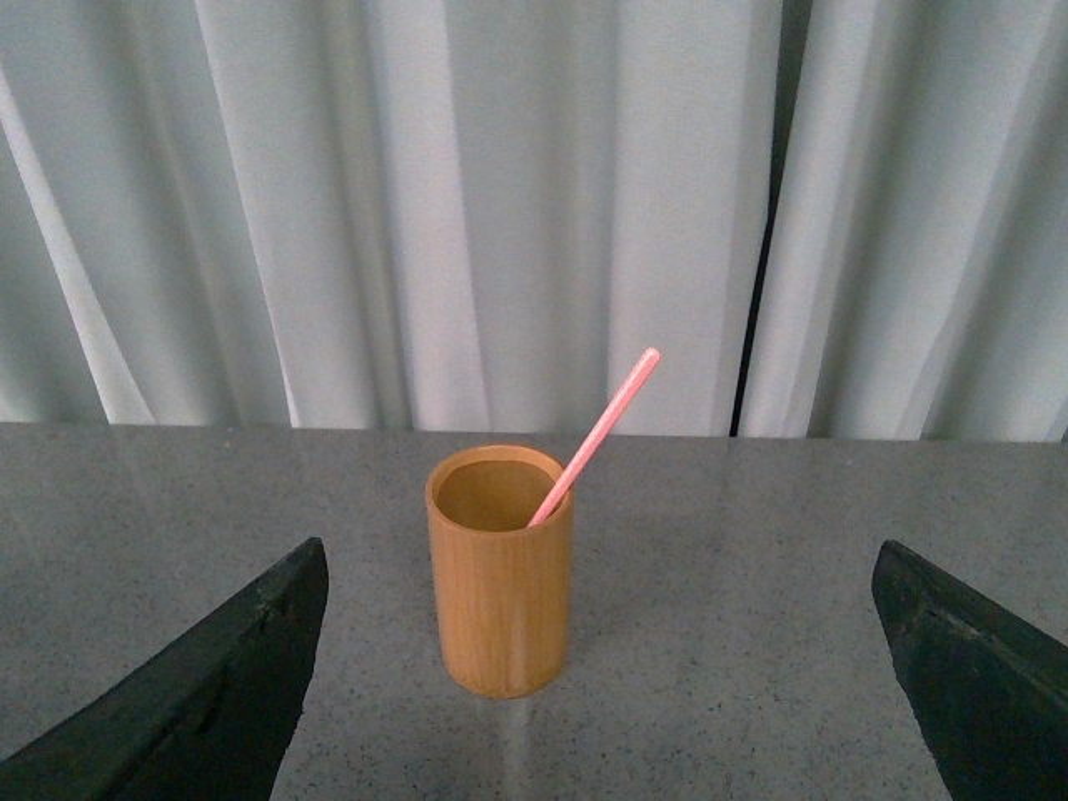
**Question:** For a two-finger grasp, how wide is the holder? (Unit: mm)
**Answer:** about 73 millimetres

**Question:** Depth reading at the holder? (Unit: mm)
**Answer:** about 336 millimetres

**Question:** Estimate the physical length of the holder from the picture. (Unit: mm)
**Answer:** about 147 millimetres

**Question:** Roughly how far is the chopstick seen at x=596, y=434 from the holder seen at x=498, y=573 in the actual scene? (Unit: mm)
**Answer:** about 86 millimetres

